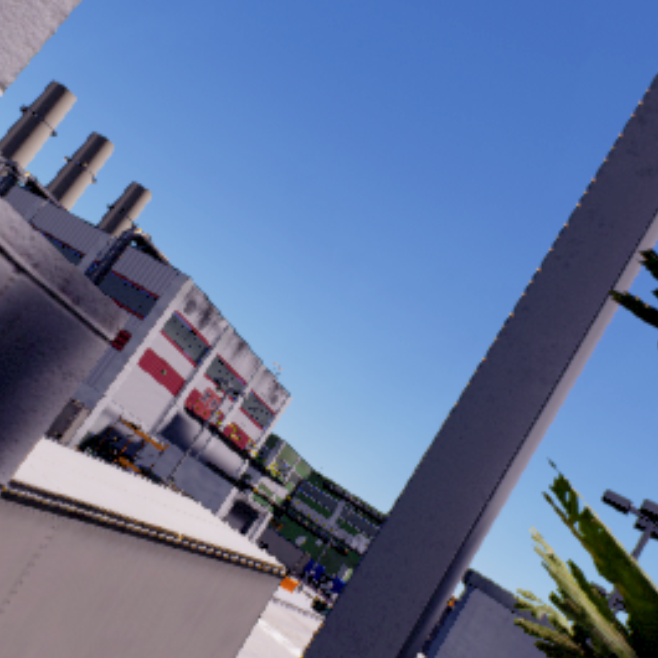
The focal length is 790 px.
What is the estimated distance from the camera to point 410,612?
175 cm

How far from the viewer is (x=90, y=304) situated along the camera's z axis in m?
0.90

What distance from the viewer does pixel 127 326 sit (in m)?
54.7

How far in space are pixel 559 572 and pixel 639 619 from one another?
19cm

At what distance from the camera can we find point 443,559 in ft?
5.85

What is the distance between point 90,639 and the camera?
1079cm

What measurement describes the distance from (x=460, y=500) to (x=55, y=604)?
30.4 ft

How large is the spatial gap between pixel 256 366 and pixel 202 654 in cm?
5480

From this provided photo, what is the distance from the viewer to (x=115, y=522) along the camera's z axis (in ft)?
32.9

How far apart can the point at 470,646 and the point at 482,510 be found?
2644mm

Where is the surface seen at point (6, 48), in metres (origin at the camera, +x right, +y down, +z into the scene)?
(-0.38, -0.33, 0.88)

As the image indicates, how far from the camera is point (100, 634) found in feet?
35.9

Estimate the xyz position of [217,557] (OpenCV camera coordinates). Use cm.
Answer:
(-188, 369, 1296)

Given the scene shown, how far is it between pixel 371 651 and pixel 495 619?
8.69 ft

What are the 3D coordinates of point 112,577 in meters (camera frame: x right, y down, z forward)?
(-2.94, 3.32, 10.58)

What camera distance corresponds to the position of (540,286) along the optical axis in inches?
78.4

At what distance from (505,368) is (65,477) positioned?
931 cm

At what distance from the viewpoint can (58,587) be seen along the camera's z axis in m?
9.63
